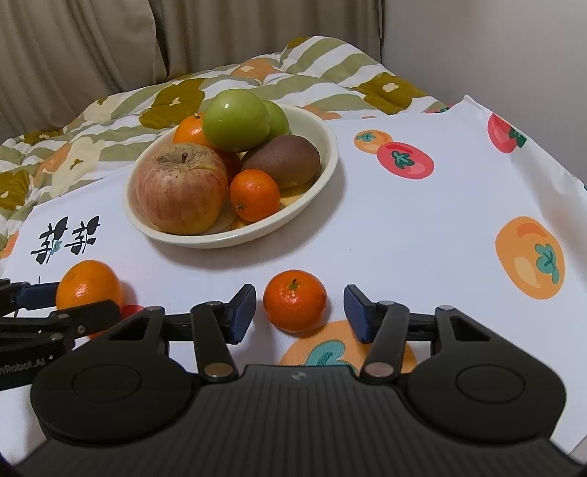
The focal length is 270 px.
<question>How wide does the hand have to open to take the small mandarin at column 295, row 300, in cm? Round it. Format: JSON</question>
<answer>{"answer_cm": 4}</answer>
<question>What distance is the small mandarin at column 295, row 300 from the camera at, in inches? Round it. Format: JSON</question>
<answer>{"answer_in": 6}</answer>
